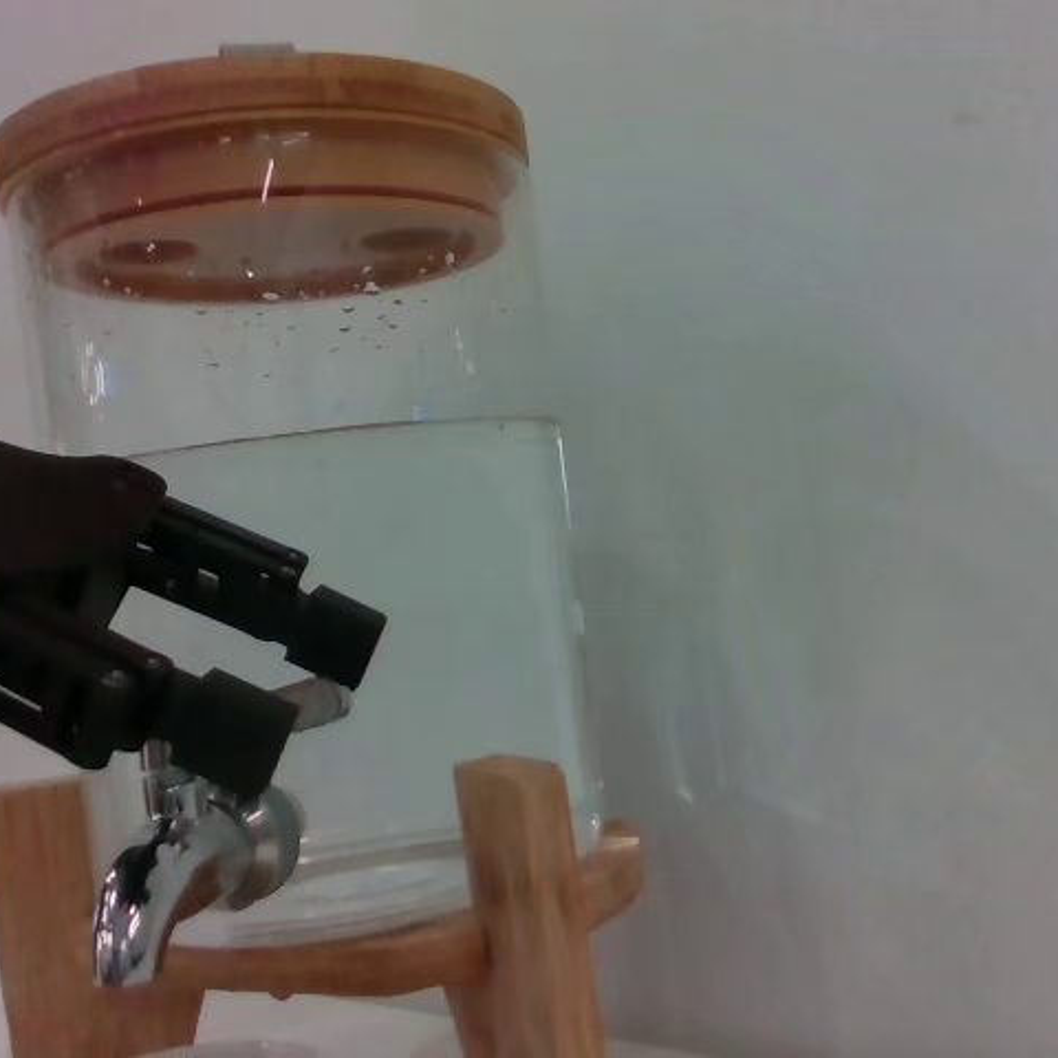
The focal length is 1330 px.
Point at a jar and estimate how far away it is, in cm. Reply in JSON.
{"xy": [281, 274], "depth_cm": 34.8}
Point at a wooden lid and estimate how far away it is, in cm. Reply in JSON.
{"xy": [192, 93], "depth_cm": 33.1}
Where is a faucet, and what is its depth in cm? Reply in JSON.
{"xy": [206, 849], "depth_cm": 31.8}
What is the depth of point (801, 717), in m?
0.469
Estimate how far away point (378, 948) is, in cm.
33.5
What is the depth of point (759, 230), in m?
0.458
